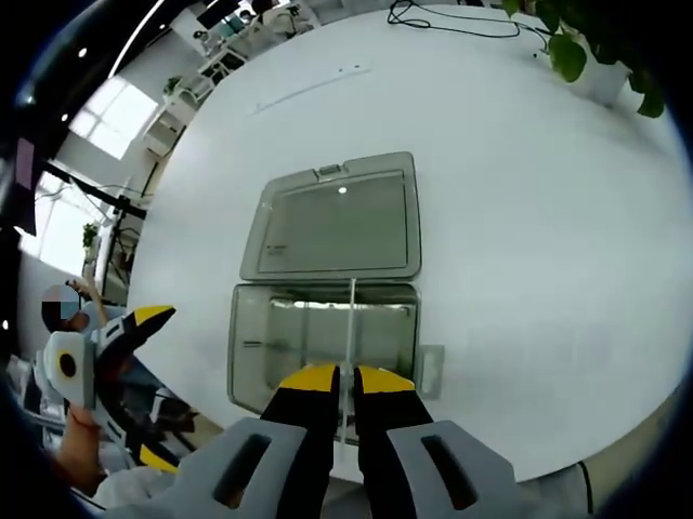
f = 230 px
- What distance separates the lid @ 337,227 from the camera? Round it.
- Roughly 20 centimeters from the viewpoint.
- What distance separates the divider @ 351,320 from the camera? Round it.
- Roughly 19 centimeters from the viewpoint.
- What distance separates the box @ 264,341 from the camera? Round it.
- Roughly 22 centimeters from the viewpoint.
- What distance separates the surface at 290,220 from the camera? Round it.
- Roughly 22 centimeters from the viewpoint.
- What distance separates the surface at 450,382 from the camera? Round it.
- Roughly 15 centimeters from the viewpoint.
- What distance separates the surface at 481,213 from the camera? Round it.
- Roughly 17 centimeters from the viewpoint.
